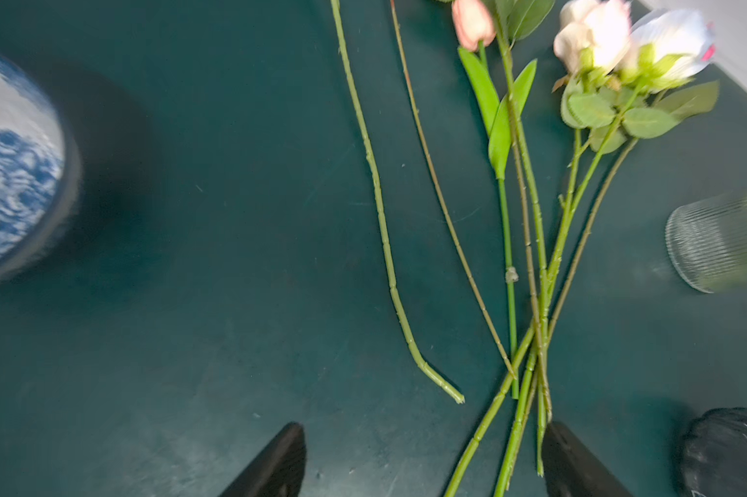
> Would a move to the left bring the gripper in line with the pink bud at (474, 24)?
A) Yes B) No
B) No
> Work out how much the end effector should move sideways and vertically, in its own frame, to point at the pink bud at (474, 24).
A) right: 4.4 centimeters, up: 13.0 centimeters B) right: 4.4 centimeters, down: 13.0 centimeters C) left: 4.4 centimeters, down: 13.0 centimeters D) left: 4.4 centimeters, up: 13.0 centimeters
A) right: 4.4 centimeters, up: 13.0 centimeters
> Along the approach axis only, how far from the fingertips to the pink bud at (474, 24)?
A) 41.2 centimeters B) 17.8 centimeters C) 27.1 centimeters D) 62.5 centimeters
C) 27.1 centimeters
